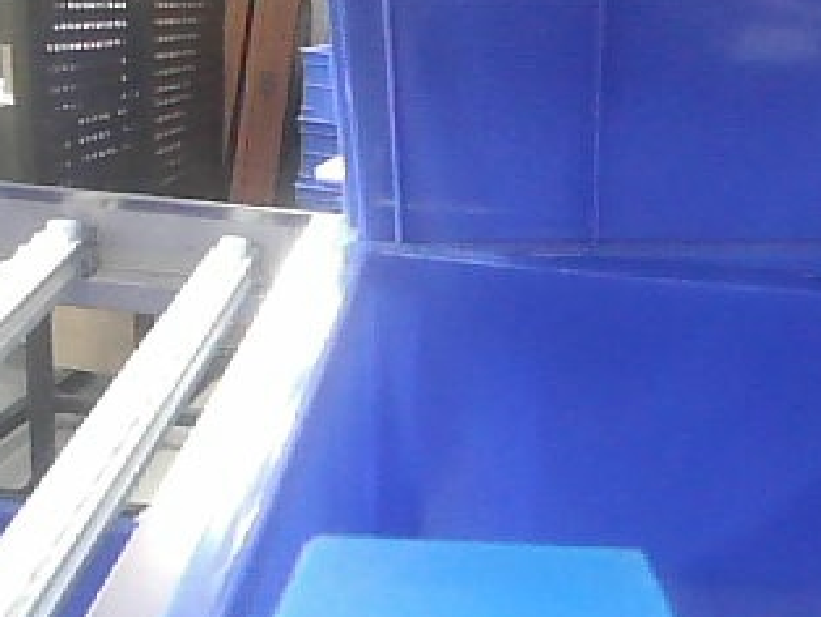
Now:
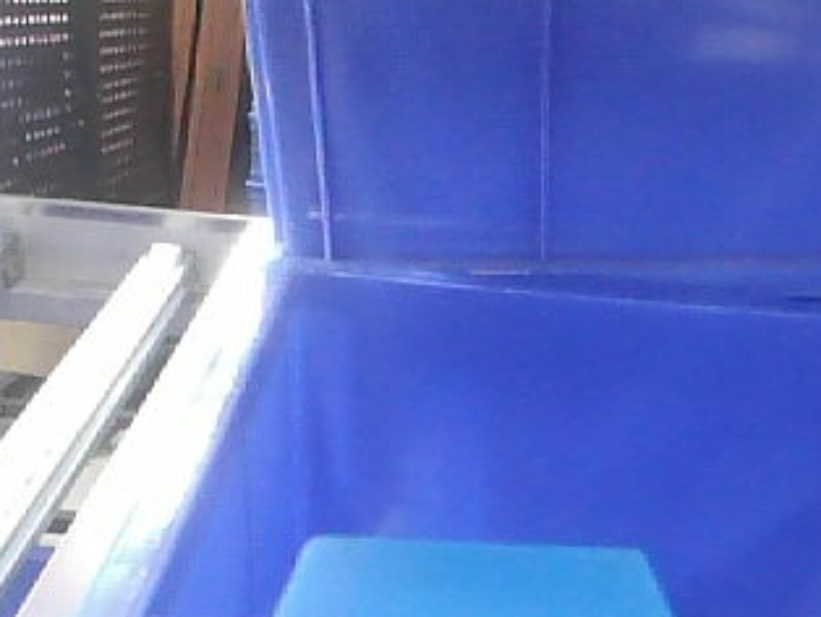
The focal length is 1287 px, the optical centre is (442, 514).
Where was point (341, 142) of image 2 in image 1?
[411, 135]
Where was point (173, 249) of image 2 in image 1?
[240, 242]
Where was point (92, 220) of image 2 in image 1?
[164, 214]
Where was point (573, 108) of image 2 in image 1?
[623, 104]
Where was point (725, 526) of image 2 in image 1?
[758, 490]
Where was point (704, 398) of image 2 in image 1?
[740, 371]
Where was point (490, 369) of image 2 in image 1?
[543, 343]
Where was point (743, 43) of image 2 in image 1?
[779, 45]
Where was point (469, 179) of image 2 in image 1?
[527, 168]
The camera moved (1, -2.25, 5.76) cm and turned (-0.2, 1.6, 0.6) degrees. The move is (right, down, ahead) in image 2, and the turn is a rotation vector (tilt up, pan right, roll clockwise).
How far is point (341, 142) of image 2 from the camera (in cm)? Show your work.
In image 1: (411, 135)
Lens distortion: small
Without the rotation = (411, 135) rotated by (0.2, -1.6, -0.6) degrees = (371, 130)
Disparity in x = 371 - 341 = 30 px
Pixels from centre = 371 - 442 = -71 px
Depth = (focal length · move right - pixels from centre · move ahead) / disparity = (1287 · 1 - (-71) · 5.76) / 30 = (1287 - (-408.96)) / 30 = 1695.96 / 30 = 56.5 cm
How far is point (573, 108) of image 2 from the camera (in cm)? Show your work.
In image 1: (623, 104)
Lens distortion: small
Without the rotation = (623, 104) rotated by (0.2, -1.6, -0.6) degrees = (582, 99)
Disparity in x = 582 - 573 = 9 px, too small to triangulate
Depth ≈ 55.3 cm
